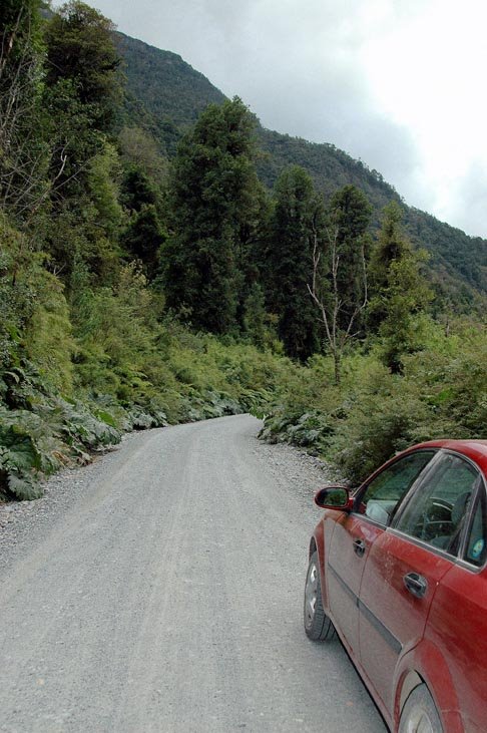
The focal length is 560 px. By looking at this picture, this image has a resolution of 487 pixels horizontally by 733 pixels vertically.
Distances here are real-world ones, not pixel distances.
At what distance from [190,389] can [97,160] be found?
12.6 meters

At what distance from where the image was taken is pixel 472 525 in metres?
2.20

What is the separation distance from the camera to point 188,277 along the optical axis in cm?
4334

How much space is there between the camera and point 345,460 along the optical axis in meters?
10.3

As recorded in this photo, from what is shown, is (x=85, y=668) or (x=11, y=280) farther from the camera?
(x=11, y=280)

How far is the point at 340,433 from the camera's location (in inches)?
498

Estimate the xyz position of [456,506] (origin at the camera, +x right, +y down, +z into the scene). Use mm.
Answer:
(914, 602, 2420)

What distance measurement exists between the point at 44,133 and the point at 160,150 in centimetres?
5956

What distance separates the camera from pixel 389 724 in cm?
238

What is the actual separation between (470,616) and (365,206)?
51.6 meters

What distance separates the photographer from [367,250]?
43.7 metres

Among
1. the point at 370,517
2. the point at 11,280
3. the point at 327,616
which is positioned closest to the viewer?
the point at 370,517

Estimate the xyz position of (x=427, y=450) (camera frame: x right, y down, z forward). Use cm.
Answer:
(97, 45, 299)

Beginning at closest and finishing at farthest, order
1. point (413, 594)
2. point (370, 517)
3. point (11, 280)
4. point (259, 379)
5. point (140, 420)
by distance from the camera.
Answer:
1. point (413, 594)
2. point (370, 517)
3. point (11, 280)
4. point (140, 420)
5. point (259, 379)

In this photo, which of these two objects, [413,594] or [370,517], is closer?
[413,594]

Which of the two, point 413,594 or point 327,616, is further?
point 327,616

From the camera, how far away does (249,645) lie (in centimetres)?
401

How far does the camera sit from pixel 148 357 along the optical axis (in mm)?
27719

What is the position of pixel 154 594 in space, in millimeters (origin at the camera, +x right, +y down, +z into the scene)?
(-779, 1999, 4957)

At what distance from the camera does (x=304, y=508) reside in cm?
879

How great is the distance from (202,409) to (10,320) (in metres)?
17.2

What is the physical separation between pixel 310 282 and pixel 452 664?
160 feet

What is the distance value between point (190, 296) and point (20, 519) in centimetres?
3665
